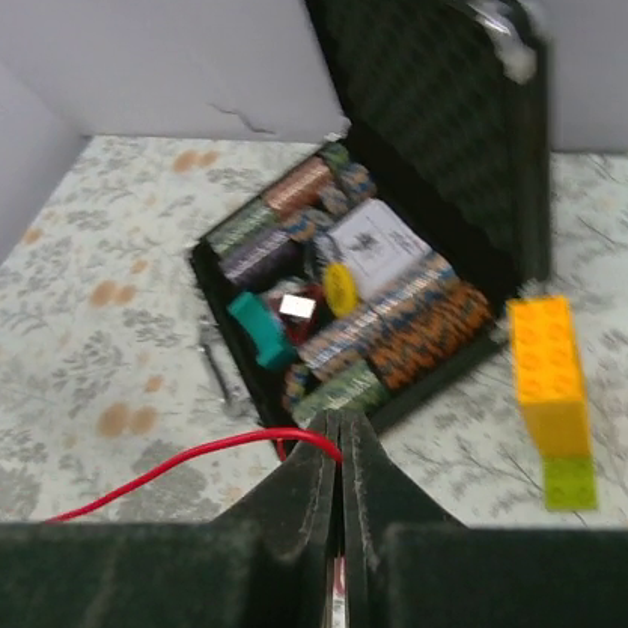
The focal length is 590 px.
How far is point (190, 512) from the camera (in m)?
0.501
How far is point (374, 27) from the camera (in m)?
0.413
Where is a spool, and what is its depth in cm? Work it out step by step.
Position in the image: (297, 190)
Endpoints: (274, 208), (328, 167)
Apparent size = √((328 − 274)² + (208 − 167)²) = 68 px
Actual size ≈ 6.6 cm
Distance = focal length × actual size ÷ apparent size = 590 × 6.6 ÷ 68 = 57.3 cm
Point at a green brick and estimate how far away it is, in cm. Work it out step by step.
Position in the image: (568, 476)
Endpoints: (543, 485), (595, 482)
Apparent size = √((595 − 543)² + (485 − 482)²) = 52 px
Actual size ≈ 3.1 cm
Distance = focal length × actual size ÷ apparent size = 590 × 3.1 ÷ 52 = 35.2 cm
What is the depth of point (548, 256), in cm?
39.0
